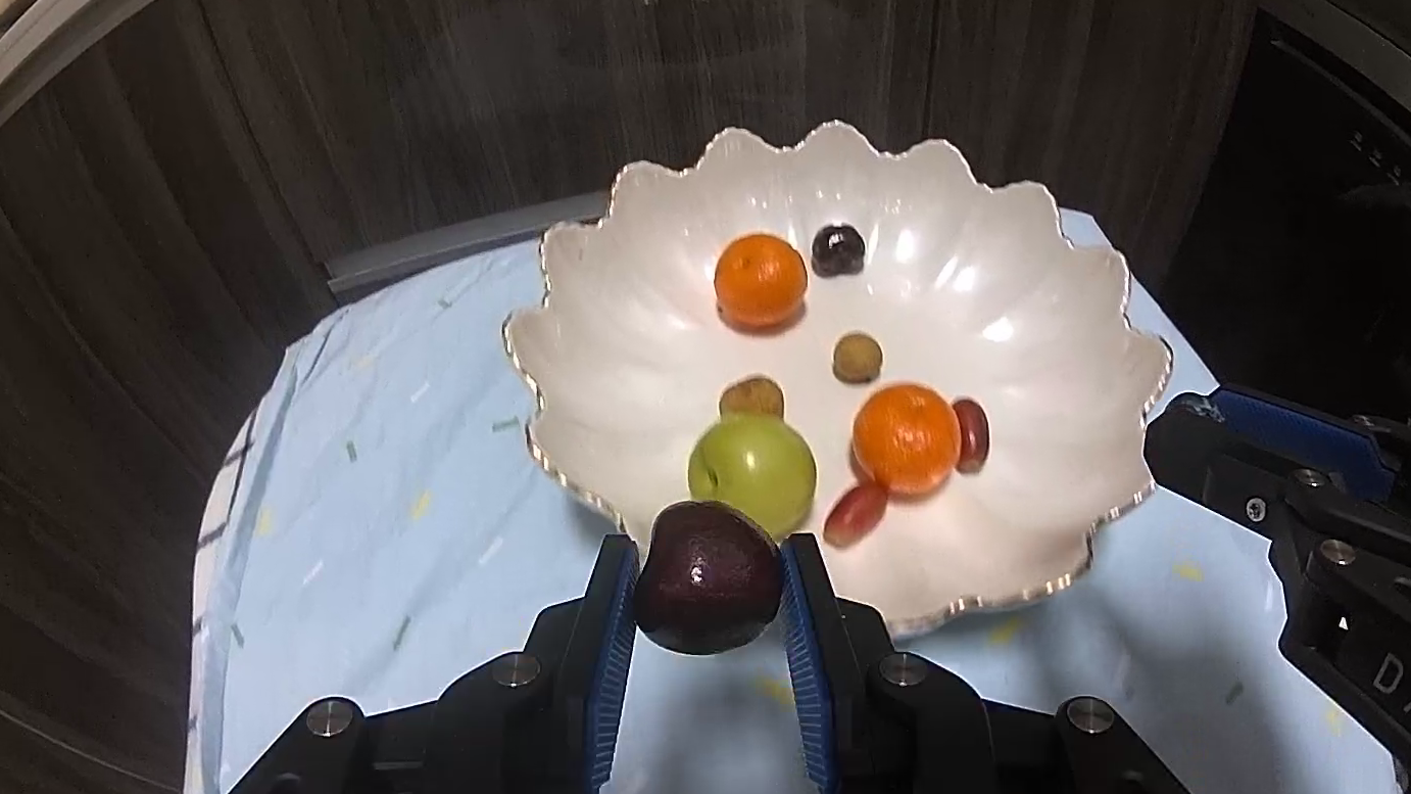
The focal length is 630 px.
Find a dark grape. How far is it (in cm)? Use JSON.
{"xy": [838, 247], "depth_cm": 33.2}
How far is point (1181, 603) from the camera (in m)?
0.20
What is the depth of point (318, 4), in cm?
33.5
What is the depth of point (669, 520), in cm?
11.4
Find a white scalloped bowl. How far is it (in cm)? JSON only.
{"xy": [1040, 311], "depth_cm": 28.9}
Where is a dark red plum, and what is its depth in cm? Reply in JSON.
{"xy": [709, 591], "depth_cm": 10.5}
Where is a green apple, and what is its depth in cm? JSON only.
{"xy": [752, 471], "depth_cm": 22.0}
